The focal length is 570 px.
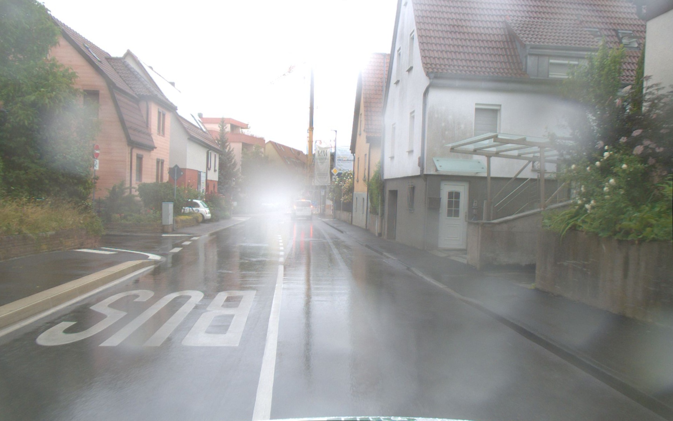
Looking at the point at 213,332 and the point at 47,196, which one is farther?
the point at 47,196

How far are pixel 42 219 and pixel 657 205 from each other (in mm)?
12948

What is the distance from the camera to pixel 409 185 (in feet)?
67.8

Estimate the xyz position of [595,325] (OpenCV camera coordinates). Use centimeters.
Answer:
(299, 133, 668)

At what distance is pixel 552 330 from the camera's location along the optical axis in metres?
6.56

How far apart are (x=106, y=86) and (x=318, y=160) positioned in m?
44.7

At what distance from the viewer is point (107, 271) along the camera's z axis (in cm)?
1074

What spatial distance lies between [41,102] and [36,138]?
899 millimetres

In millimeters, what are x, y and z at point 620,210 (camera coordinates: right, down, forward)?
(3744, 43, 7604)

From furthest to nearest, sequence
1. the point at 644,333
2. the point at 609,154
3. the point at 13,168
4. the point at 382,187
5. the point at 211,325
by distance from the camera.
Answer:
the point at 382,187, the point at 13,168, the point at 609,154, the point at 211,325, the point at 644,333

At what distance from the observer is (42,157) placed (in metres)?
14.8

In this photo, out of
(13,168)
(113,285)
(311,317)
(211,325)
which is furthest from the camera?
(13,168)

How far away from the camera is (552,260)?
930 cm

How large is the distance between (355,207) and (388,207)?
1301 cm

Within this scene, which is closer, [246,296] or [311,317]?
[311,317]

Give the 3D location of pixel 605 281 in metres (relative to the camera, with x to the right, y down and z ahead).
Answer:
(3.60, 0.97, 7.75)

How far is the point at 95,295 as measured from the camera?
30.7 ft

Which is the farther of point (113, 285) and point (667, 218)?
point (113, 285)

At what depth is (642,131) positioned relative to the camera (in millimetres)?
8204

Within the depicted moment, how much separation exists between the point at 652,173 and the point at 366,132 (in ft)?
77.8

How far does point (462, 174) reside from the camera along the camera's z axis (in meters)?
18.1

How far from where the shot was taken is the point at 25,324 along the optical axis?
23.0 ft

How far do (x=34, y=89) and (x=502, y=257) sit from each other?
42.3 ft
